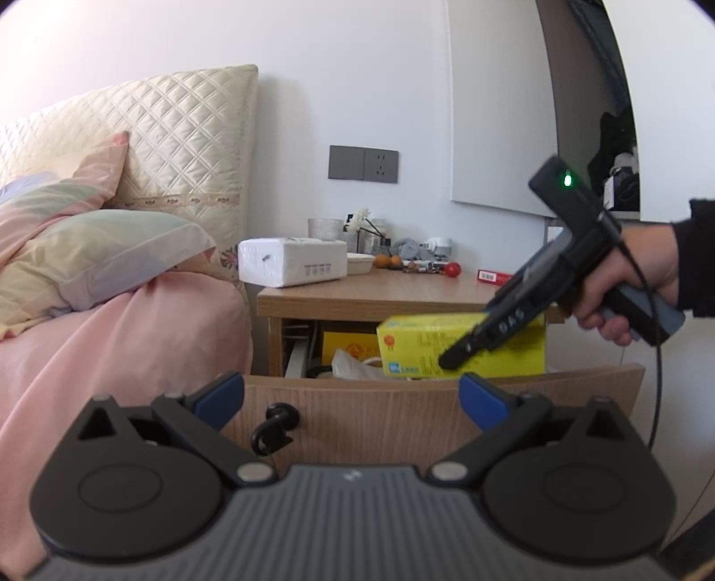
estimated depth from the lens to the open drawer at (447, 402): 0.215 m.
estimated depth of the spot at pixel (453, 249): 0.827 m.
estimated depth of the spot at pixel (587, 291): 0.185 m.
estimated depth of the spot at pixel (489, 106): 0.733 m.
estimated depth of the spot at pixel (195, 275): 0.518 m.
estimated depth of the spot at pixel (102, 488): 0.042 m.
